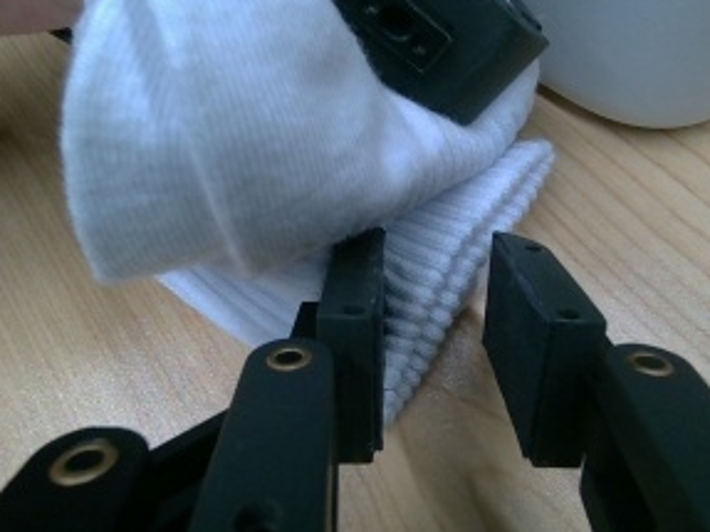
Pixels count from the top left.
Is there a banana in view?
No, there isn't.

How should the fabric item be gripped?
Pinch a folded edge gently between the jaws and lift slowly so it doesn't snag or stretch.

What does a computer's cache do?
It keeps frequently used data close at hand so it can be accessed faster.

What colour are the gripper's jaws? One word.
Black

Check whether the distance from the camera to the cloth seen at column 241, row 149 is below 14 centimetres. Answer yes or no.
yes

